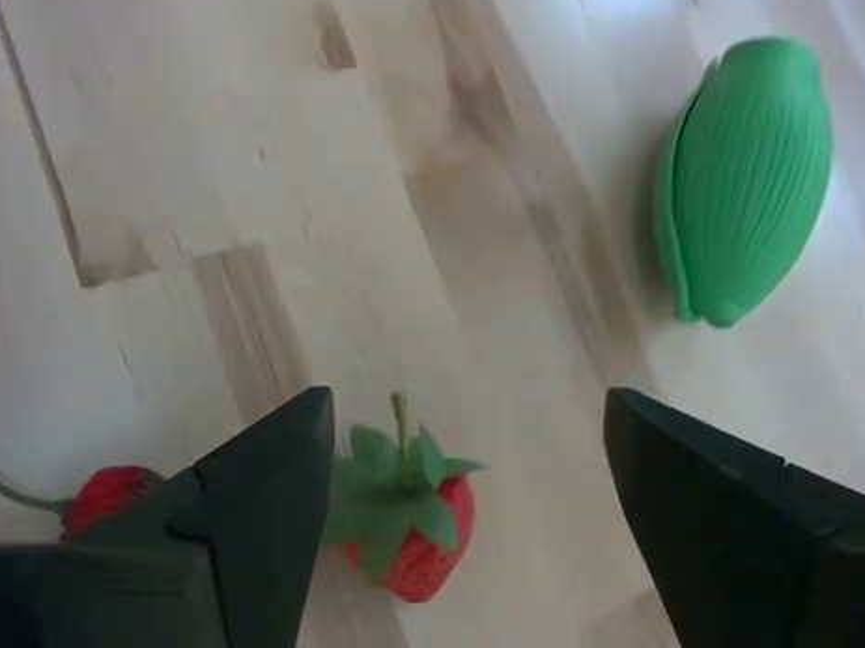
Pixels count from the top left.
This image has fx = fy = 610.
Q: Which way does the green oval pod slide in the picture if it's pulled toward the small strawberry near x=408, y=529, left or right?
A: Left.
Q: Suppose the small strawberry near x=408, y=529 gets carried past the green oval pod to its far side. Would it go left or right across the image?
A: Right.
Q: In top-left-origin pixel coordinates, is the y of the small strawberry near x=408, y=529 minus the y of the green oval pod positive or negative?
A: Positive.
